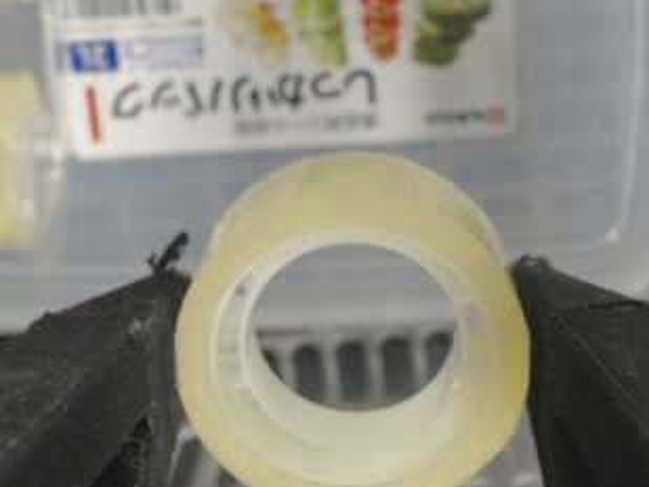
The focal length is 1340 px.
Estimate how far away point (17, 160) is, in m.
0.311
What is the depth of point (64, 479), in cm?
11.6
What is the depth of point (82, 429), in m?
0.123
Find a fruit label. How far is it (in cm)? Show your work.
Position in the image: (372, 34)
Edge pixels: (52, 53), (513, 29)
Size in the image = sqrt((513 - 52)^2 + (53 - 29)^2) = 462 px
Actual size: about 11.6 cm
Distance = focal length * actual size / size in the image = 1340 * 11.6 / 462 = 33.6 cm
